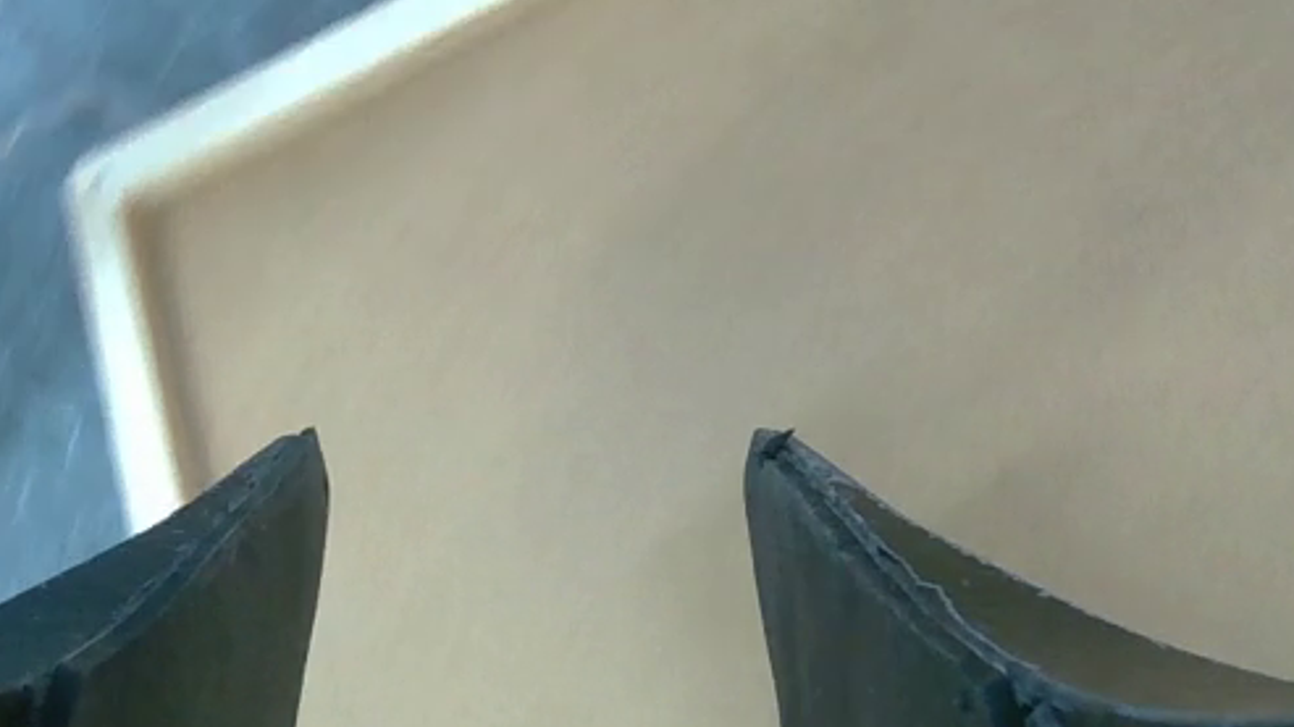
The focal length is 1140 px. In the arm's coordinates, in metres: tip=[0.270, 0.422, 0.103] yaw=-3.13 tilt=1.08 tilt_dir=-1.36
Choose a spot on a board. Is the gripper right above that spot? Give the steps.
Board: pixel (1040, 135)
Going straight down, the gripper lands at: (692, 474)
Error right in the image ~ 0.071 m
Error up in the image ~ 0.063 m
Image right, in the arm's axes = (cos(yaw), sin(yaw)) = (cos(-3.13), sin(-3.13)) = (-1.000, -0.012)
Image up, in the arm's axes = (-sin(yaw), cos(yaw)) = (0.012, -1.000)
Move = error right * image right + error up * image up = 0.071 * (-1.000, -0.012) + 0.063 * (0.012, -1.000) = (-0.070, -0.064) m
Goal = tip + move = (0.270, 0.422) + (-0.070, -0.064) = (0.200, 0.358) m
Distance to move = sqrt((-0.070)**2 + (-0.064)**2) = 0.095 m
Lined up (within 0.02 m)? 0.095 >= 0.02, so no
